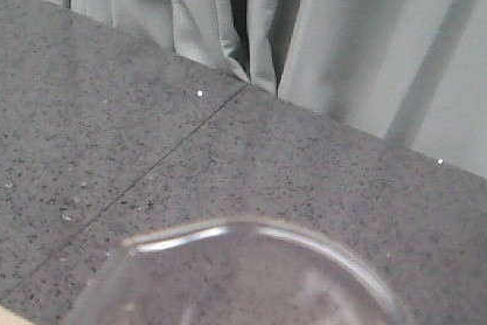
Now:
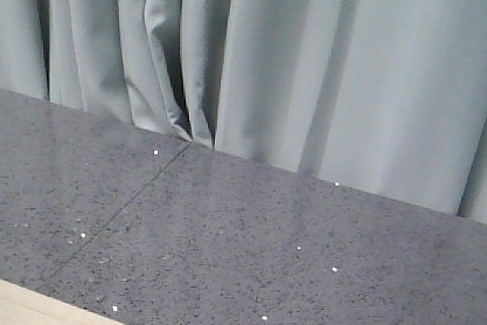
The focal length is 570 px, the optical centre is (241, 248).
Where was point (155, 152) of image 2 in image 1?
[200, 93]
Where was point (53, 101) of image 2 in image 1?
[74, 9]
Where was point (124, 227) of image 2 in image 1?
[146, 201]
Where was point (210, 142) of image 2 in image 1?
[273, 85]
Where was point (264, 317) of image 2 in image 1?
out of view
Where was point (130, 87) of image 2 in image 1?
out of view
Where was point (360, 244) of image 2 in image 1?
[474, 257]
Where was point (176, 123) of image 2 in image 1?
[232, 55]
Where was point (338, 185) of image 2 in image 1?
[441, 163]
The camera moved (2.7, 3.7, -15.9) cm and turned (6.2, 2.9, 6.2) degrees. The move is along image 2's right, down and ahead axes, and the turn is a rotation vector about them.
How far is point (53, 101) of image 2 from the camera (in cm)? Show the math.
Same point in image 1: (74, 9)
Lens distortion: small
Corrected for the turn = (74, 9) rotated by (-6.2, -2.9, -6.2) degrees = (28, 95)
Shift in x = 28 - 53 = -25 px
Pixels from centre = 28 - 241 = -213 px
Depth = (focal length * move right - pixels from centre * move ahead) / shift = (570 * 2.7 - (-213) * (-15.9)) / (-25) = (1539 - 3386.7) / (-25) = -1847.7 / (-25) = 73.9 cm
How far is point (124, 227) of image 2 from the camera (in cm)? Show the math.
Same point in image 1: (146, 201)
Lens distortion: small
Corrected for the turn = (146, 201) rotated by (-6.2, -2.9, -6.2) degrees = (115, 275)
Shift in y = 275 - 227 = 48 px
Pixels from centre = 275 - 248 = 27 px
Depth = (focal length * move down - pixels from centre * move ahead) / shift = (570 * 3.7 - 27 * (-15.9)) / 48 = (2109 - (-429.3)) / 48 = 2538.3 / 48 = 52.9 cm
